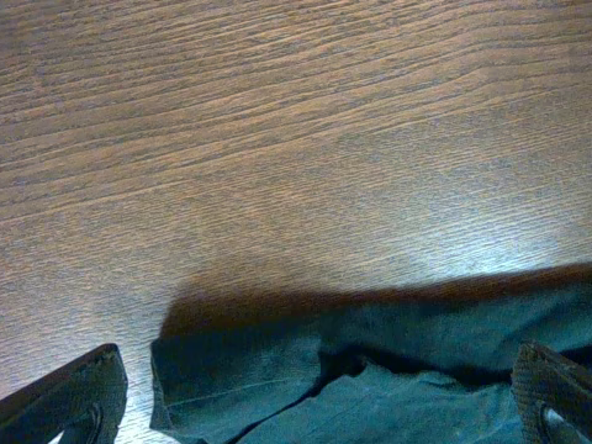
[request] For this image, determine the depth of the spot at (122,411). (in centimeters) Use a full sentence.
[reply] The camera is separated from the spot at (122,411) by 9.9 cm.
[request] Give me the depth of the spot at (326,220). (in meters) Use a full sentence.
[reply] Along the camera's viewing axis, the spot at (326,220) is 0.192 m out.
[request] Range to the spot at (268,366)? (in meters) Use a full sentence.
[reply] Seen from the camera, the spot at (268,366) lies at a depth of 0.174 m.
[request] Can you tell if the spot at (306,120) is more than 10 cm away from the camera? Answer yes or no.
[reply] Yes
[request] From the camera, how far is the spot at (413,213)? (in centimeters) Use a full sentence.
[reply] From where the picture was taken, the spot at (413,213) is about 19.3 cm away.
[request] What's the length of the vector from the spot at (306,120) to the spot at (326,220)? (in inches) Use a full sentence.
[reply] The spot at (306,120) and the spot at (326,220) sit about 1.9 in from each other.
